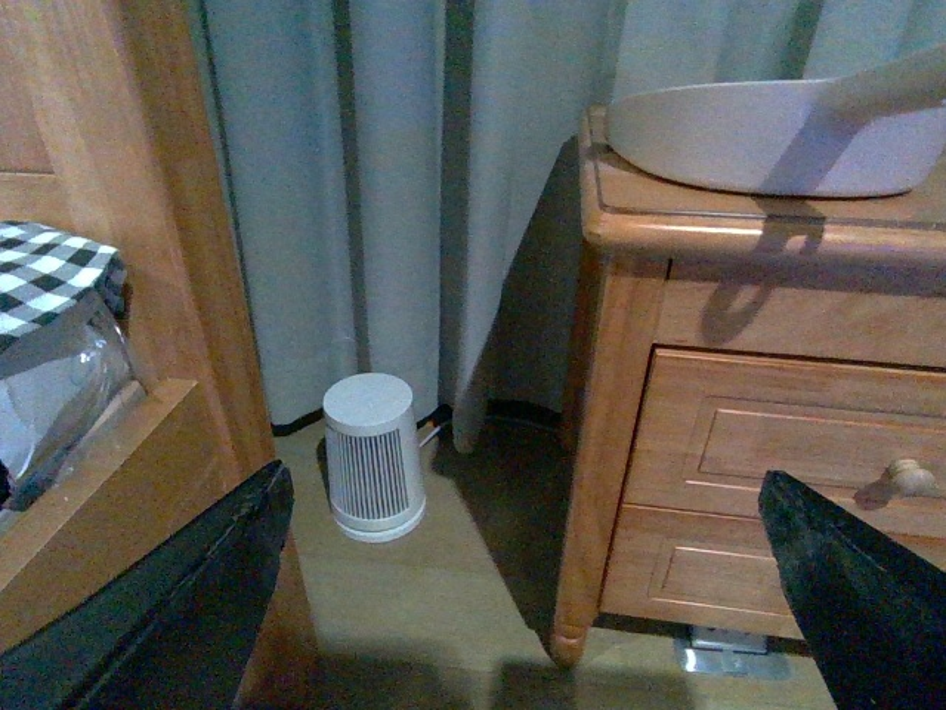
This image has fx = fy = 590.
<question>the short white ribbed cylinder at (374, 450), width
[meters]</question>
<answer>0.124 m</answer>
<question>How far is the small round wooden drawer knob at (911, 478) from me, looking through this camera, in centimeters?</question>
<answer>40.4 cm</answer>
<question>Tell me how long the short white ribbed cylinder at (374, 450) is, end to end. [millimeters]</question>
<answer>228 mm</answer>
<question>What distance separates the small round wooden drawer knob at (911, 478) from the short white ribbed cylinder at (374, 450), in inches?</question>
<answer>20.9 in</answer>
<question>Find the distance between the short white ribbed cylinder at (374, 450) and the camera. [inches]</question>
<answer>28.5 in</answer>
